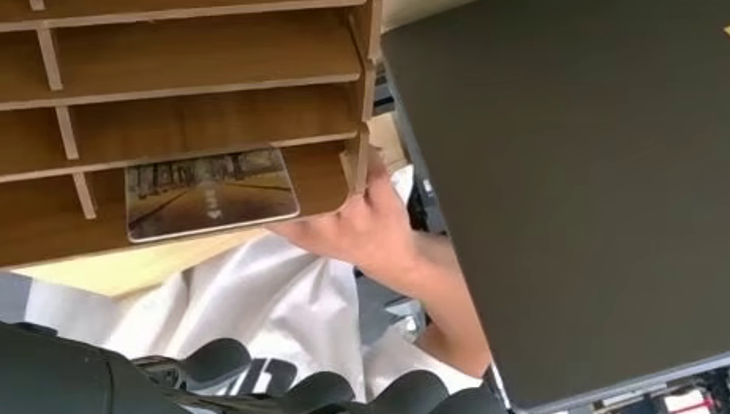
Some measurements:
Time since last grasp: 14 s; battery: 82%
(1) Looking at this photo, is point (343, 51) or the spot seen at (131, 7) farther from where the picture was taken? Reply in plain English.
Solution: Of point (343, 51) and the spot seen at (131, 7), the one with the larger depth is point (343, 51).
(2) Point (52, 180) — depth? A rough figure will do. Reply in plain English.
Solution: The camera is separated from point (52, 180) by 10 inches.
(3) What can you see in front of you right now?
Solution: I see a brown wooden rack with a picture-printed card in a lower slot, a person's hand holding the rack's side, a large dark panel on the right, and my dark gripper along the bottom edge.
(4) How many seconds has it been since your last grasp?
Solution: It has been 14 seconds since my last grasp.
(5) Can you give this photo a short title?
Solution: Hand Steadying a Card Rack
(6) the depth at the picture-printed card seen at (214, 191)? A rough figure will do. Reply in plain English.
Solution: The z-distance from the camera to the picture-printed card seen at (214, 191) is 9 inches.
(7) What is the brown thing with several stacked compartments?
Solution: A wooden shelf rack
